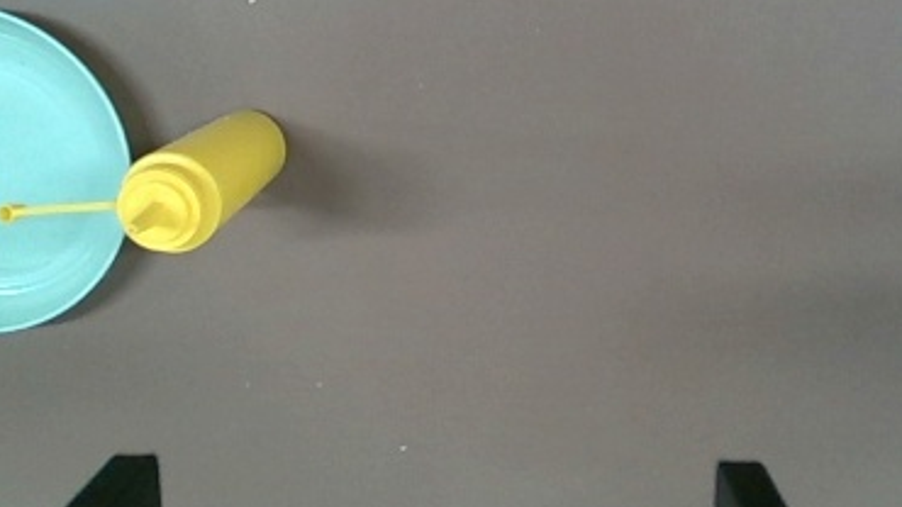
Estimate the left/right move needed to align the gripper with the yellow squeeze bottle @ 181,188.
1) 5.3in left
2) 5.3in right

1

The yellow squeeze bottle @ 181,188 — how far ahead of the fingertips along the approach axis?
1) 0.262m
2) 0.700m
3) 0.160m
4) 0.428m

1

